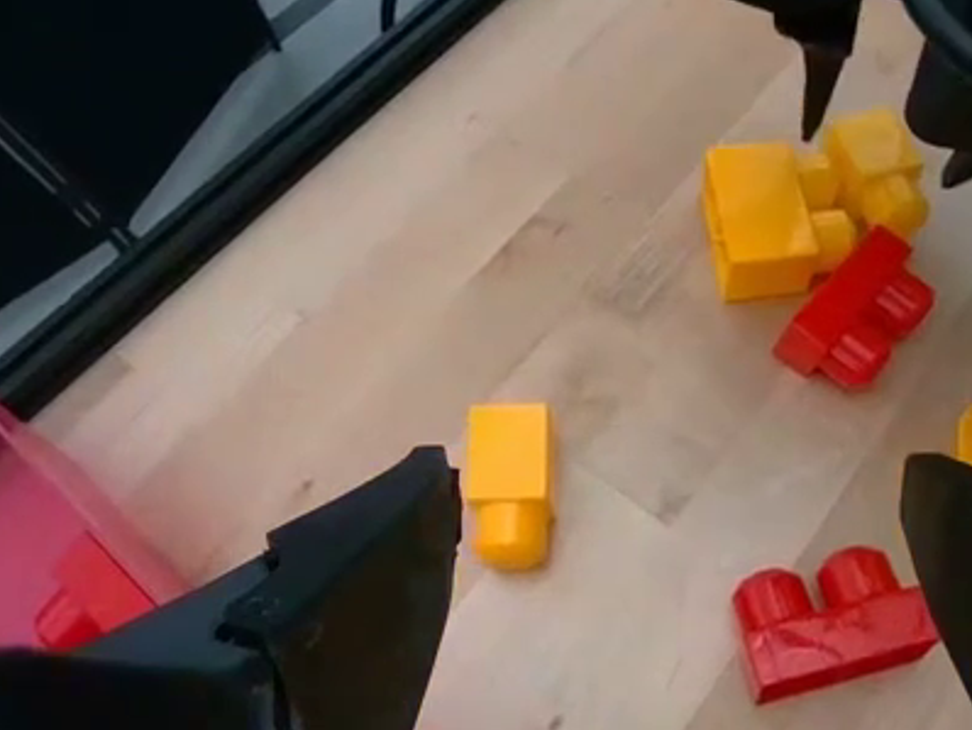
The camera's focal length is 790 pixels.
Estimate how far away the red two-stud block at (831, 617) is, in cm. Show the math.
Actual size ≈ 3.9 cm
Endpoints: (818, 569), (849, 680)
Size in the image = √((849 - 818)² + (680 - 569)²) = 115 px
Depth = focal length · actual size / size in the image = 790 · 3.9 / 115 = 26.8 cm
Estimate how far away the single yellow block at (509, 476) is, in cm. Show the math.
Actual size ≈ 6.3 cm
Endpoints: (509, 404), (509, 572)
Size in the image = 572 - 404 = 168 px
Depth = focal length · actual size / size in the image = 790 · 6.3 / 168 = 29.6 cm
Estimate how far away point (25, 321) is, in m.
1.37
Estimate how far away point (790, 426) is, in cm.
32.9
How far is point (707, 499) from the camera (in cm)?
31.7
